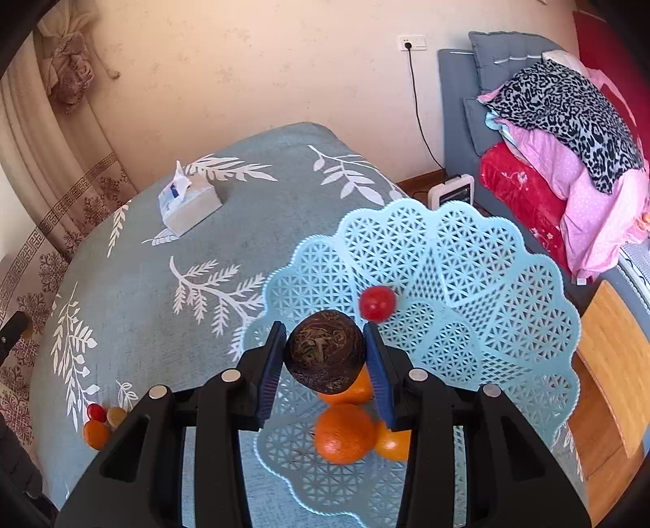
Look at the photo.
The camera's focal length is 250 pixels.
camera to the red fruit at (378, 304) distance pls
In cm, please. Roughly 17.7 centimetres
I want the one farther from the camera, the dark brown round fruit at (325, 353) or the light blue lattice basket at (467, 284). The light blue lattice basket
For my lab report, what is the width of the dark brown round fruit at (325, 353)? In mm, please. Roughly 37 millimetres
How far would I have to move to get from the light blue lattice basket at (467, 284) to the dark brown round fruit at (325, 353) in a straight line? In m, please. Roughly 0.134 metres
